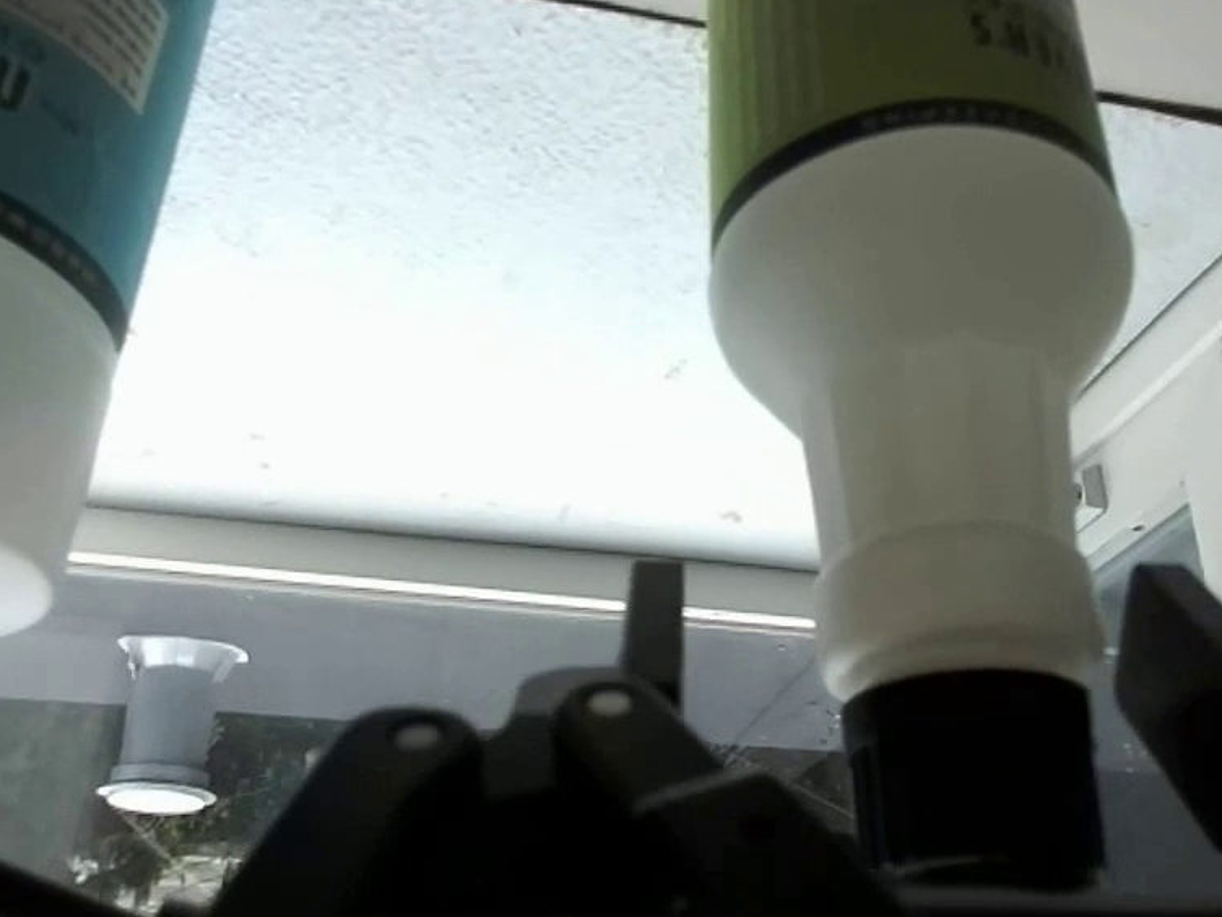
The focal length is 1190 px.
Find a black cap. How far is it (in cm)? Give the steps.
Location: (972, 779)
Endpoints: (854, 795), (1095, 773)
Apparent size = sqrt((1095 - 854)**2 + (795 - 773)**2) = 242 px
Actual size ~ 3.0 cm
Distance = focal length * actual size / apparent size = 1190 * 3.0 / 242 = 14.8 cm
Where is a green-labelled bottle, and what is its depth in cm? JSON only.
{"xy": [931, 299], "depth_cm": 17.1}
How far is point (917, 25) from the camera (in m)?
0.18
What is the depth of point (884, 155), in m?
0.17
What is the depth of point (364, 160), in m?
0.33
